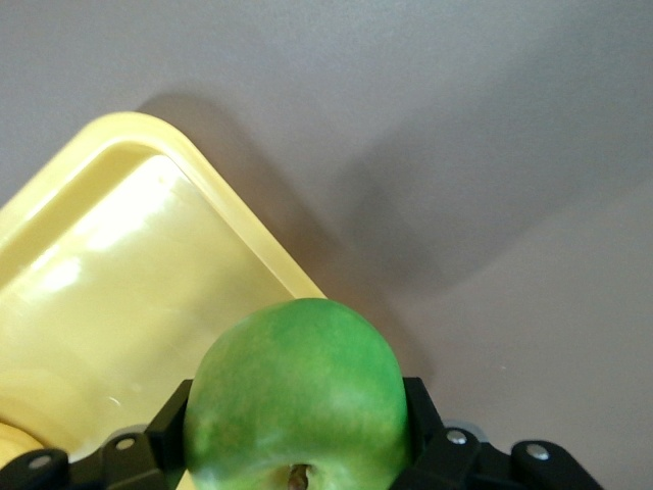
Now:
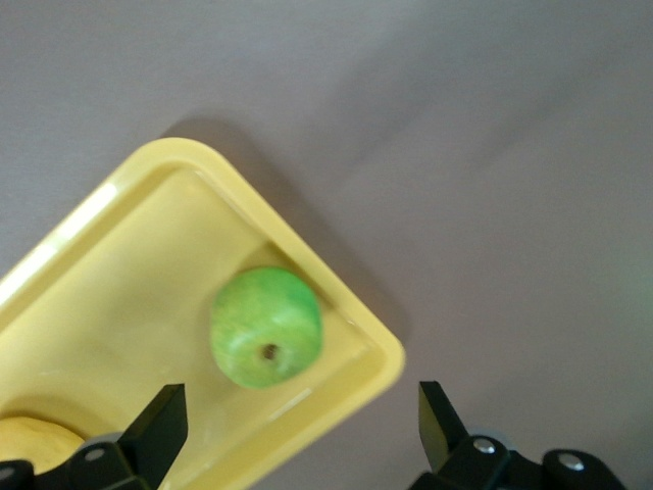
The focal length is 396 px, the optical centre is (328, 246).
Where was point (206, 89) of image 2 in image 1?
[189, 56]
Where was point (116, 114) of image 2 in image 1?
[82, 84]
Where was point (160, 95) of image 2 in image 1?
[134, 62]
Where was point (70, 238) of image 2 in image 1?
[14, 230]
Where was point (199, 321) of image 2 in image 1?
[176, 343]
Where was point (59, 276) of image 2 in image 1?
[18, 273]
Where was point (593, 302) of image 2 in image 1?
out of view
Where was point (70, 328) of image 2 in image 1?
[33, 334]
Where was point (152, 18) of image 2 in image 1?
out of view
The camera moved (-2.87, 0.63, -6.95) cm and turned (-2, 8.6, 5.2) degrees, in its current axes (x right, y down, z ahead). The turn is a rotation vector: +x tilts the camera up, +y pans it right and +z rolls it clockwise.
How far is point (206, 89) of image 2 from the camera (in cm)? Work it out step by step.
Same point in image 1: (189, 56)
Lens distortion: small
Corrected for the turn = (189, 56) rotated by (2, -8.6, -5.2) degrees = (95, 42)
Shift in x = 95 - 206 = -111 px
Pixels from centre = 95 - 328 = -233 px
Depth = (focal length * move right - pixels from centre * move ahead) / shift = (396 * (-2.87) - (-233) * (-6.95)) / (-111) = (-1136.52 - 1619.35) / (-111) = -2755.87 / (-111) = 24.8 cm
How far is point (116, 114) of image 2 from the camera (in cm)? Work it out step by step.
Same point in image 1: (82, 84)
Lens distortion: small
Corrected for the turn = (82, 84) rotated by (2, -8.6, -5.2) degrees = (-32, 76)
Shift in x = -32 - 116 = -148 px
Pixels from centre = -32 - 328 = -360 px
Depth = (focal length * move right - pixels from centre * move ahead) / shift = (396 * (-2.87) - (-360) * (-6.95)) / (-148) = (-1136.52 - 2502) / (-148) = -3638.52 / (-148) = 24.6 cm
